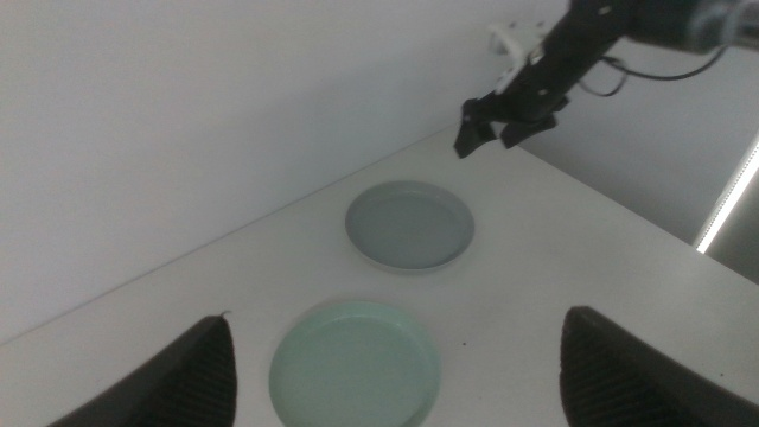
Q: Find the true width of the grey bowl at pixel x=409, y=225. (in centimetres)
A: roughly 18.2 centimetres
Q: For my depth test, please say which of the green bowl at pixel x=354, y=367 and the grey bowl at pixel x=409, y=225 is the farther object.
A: the grey bowl
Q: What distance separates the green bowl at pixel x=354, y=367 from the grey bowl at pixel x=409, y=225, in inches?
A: roughly 9.3 inches
